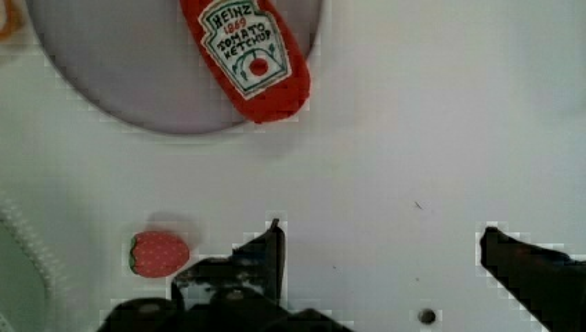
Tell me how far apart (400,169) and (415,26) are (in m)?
0.126

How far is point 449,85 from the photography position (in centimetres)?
37.2

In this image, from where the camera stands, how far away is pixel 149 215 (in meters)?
0.367

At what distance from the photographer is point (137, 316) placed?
0.308ft

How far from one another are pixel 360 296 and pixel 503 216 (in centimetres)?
13.9

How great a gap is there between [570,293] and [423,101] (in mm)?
270

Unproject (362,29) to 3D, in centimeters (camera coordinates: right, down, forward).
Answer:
(5.6, -11.6, 37.5)

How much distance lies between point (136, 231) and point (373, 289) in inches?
8.17

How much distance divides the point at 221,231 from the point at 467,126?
0.755 feet

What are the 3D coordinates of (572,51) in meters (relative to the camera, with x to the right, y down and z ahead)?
(0.236, -0.095, 0.368)

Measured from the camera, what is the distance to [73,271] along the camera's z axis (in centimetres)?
36.8

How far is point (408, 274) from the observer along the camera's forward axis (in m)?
0.356

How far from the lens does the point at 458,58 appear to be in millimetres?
373

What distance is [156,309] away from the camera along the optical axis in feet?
0.312

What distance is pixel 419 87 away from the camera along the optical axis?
372 mm

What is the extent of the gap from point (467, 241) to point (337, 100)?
16.2cm

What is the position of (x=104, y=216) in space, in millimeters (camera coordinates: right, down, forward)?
(-169, 48, 370)

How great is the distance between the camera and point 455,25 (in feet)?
1.224
